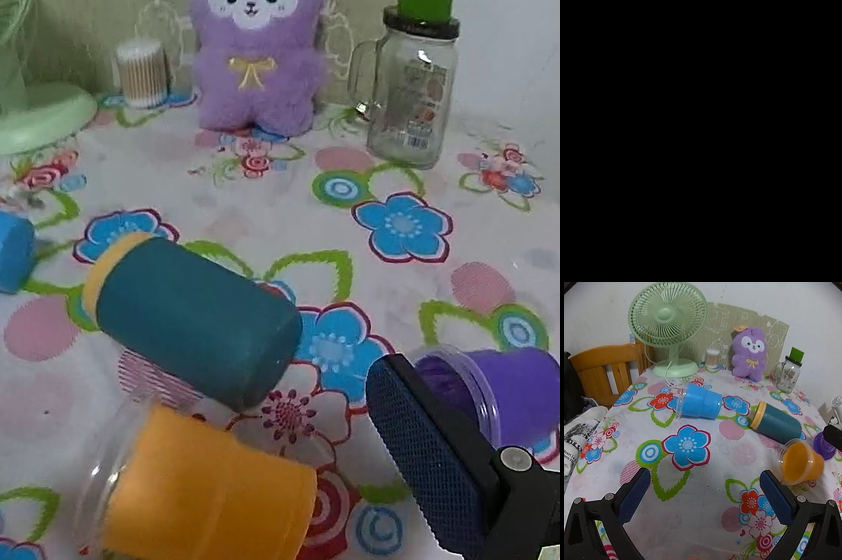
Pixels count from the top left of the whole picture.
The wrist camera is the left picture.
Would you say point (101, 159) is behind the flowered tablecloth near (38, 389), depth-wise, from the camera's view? yes
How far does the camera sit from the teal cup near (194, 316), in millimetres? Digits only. 227
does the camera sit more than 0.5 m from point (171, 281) no
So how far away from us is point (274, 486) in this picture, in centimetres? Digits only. 16.2
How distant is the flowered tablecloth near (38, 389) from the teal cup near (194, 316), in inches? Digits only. 4.1
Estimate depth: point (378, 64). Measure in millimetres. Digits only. 393
